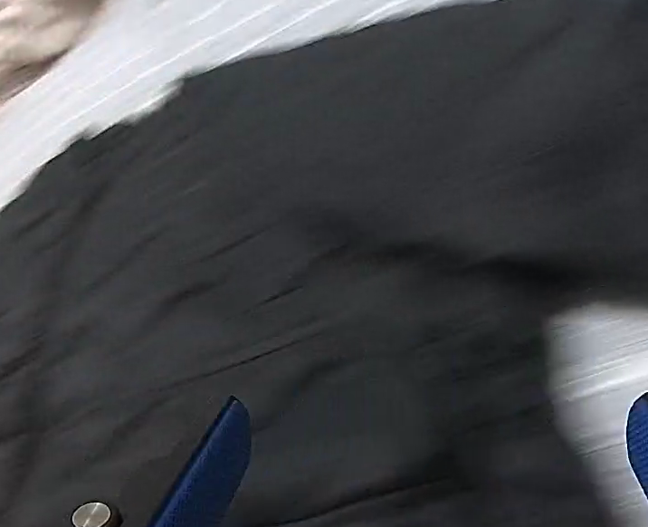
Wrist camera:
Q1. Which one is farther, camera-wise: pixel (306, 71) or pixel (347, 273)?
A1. pixel (306, 71)

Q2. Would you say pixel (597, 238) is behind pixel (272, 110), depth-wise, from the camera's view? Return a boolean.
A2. False

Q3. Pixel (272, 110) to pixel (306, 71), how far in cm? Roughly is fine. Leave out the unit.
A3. 4

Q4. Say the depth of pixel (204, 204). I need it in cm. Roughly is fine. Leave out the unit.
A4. 34

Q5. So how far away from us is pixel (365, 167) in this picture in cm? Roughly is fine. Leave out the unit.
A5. 28

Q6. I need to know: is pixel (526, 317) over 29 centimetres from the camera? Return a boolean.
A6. False

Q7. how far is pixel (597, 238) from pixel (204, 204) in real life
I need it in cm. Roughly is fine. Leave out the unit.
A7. 23

